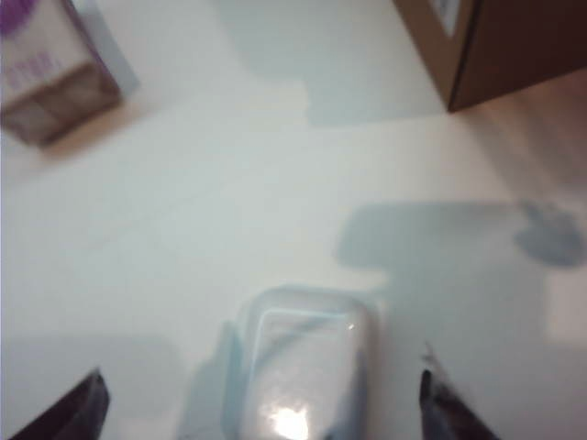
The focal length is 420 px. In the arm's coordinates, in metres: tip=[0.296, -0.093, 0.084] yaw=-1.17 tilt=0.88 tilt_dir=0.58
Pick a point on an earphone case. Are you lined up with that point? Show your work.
Earphone case: pixel (303, 367)
Where the gripper would land, going straight down: (297, 385)
Gap right in the picture ≈ 0.001 m
Gap up in the picture ≈ 0.005 m
Picture right, in the arm's axes = (cos(yaw), sin(yaw)) = (cos(-1.17), sin(-1.17)) = (0.390, -0.921)
Picture up, in the arm's axes = (-sin(yaw), cos(yaw)) = (0.921, 0.390)
Move = gap right * picture right + gap up * picture up = 0.001 * (0.390, -0.921) + 0.005 * (0.921, 0.390) = (0.005, 0.001) m
Goal = tip + move = (0.296, -0.093) + (0.005, 0.001) = (0.301, -0.092) m
Distance to move = sqrt(0.005^2 + 0.001^2) = 0.005 m
Lined up (within 0.02 m)? 0.005 < 0.02, so yes
